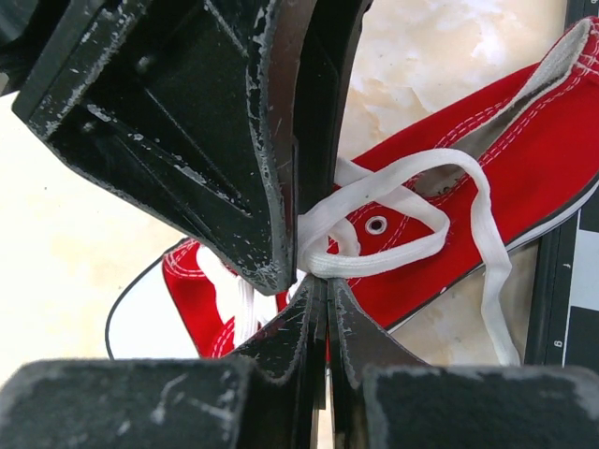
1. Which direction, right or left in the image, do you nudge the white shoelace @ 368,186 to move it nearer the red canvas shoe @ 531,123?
right
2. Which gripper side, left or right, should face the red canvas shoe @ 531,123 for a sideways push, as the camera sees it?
right
